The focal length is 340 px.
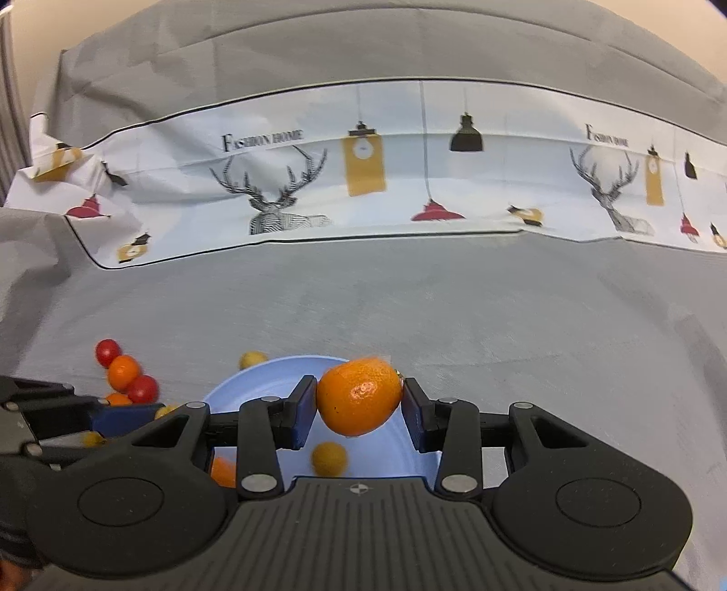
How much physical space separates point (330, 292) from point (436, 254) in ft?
0.47

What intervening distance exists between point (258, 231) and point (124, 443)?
446 millimetres

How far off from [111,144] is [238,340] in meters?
0.45

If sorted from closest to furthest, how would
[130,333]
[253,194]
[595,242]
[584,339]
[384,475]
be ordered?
[384,475]
[584,339]
[130,333]
[595,242]
[253,194]

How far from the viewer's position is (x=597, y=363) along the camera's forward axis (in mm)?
283

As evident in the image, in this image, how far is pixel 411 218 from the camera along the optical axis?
0.49 metres

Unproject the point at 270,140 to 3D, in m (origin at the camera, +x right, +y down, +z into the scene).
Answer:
(-0.144, -0.261, 0.475)

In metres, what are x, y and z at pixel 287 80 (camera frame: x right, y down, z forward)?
(-0.114, -0.347, 0.429)

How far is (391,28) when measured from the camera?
387 mm

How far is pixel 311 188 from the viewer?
525mm

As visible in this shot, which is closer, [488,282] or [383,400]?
[383,400]

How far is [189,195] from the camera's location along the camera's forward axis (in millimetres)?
502

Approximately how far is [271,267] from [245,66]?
1.091 feet

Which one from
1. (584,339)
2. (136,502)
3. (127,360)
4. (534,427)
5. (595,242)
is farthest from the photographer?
(595,242)

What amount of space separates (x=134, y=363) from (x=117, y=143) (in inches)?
16.33

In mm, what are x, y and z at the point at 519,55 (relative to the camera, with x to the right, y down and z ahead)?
(259, -413, 398)

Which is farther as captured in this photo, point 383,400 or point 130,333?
point 130,333

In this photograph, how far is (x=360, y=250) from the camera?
0.43m

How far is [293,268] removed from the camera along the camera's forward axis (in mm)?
410

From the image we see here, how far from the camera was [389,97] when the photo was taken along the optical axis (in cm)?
45.2

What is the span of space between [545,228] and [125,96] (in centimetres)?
73.1

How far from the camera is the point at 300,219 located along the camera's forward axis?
48.5 cm

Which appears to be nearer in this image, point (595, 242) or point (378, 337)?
point (378, 337)
